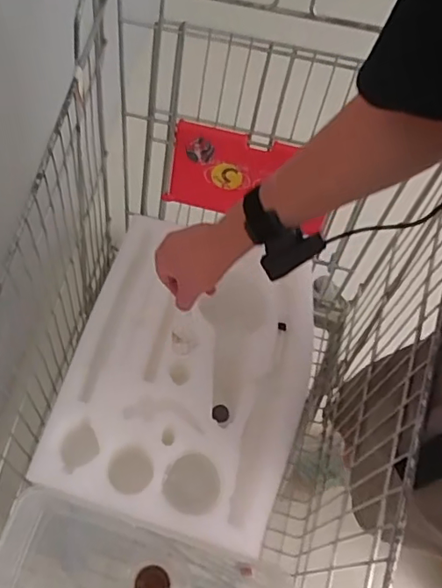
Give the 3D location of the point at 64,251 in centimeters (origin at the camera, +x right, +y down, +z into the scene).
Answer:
(-23.0, -6.4, 76.5)

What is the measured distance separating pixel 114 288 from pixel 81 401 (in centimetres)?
17.4

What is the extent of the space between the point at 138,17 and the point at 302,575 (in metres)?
0.788

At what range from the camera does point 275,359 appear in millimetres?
834

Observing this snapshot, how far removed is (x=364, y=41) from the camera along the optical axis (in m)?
0.656

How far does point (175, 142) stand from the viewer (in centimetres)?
81.6

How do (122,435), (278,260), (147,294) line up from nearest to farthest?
(278,260) < (122,435) < (147,294)

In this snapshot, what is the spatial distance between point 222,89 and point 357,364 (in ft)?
1.468

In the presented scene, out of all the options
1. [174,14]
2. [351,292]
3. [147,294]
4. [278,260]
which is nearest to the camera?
[278,260]

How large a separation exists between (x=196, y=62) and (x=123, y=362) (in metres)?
0.438

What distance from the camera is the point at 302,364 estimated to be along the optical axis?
32.73 inches

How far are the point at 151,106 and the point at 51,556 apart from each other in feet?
2.209

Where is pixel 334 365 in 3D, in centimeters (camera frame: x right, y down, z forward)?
(19.1, 11.9, 97.1)

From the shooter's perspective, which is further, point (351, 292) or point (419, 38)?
point (351, 292)

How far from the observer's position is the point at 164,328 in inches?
31.91

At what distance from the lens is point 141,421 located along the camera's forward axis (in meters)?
0.746

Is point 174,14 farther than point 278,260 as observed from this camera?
Yes

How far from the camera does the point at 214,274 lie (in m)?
0.605

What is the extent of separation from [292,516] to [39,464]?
0.390 m

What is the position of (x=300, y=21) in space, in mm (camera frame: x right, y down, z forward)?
(98, -341, 647)

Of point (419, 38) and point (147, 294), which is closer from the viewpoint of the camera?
point (419, 38)

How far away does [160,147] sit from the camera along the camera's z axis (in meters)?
0.826

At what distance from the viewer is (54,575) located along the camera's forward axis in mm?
788
